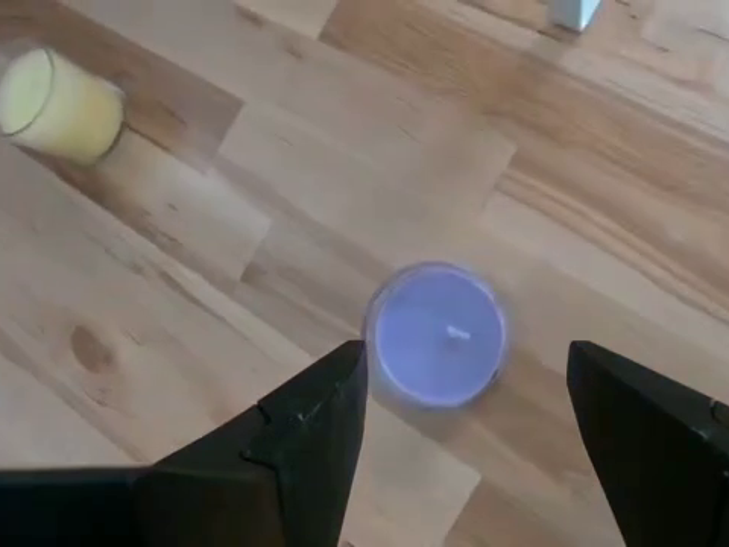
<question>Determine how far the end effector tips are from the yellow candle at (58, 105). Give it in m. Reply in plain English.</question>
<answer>From the end effector fingertips to the yellow candle at (58, 105) it is 0.249 meters.</answer>
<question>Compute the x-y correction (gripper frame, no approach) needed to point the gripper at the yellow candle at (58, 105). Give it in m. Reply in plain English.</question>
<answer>The sideways and vertical offset from the gripper's axis to the yellow candle at (58, 105) is 0.190 meters to the left and 0.050 meters up.</answer>
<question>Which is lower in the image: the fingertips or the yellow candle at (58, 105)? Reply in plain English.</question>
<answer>The fingertips are lower in the image.</answer>
